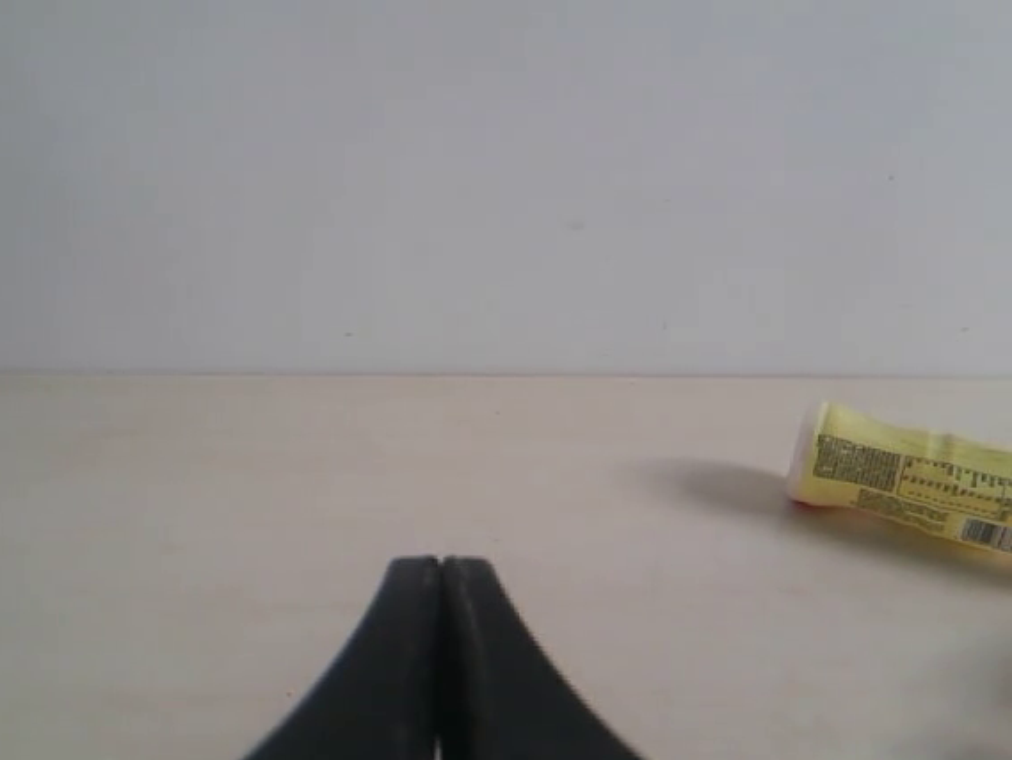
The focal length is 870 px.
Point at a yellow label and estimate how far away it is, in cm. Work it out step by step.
Location: (943, 485)
Endpoints: (899, 521), (922, 431)
Apparent span = sqrt((922 - 899)**2 + (521 - 431)**2) = 93 px
Physical span ~ 5.4 cm
Distance from the camera = focal length * physical span / apparent span = 870 * 5.4 / 93 = 50.5 cm
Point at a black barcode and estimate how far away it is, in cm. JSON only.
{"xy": [982, 533], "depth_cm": 49.6}
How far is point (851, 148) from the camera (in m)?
0.648
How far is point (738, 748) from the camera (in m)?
0.372
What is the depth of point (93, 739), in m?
0.373
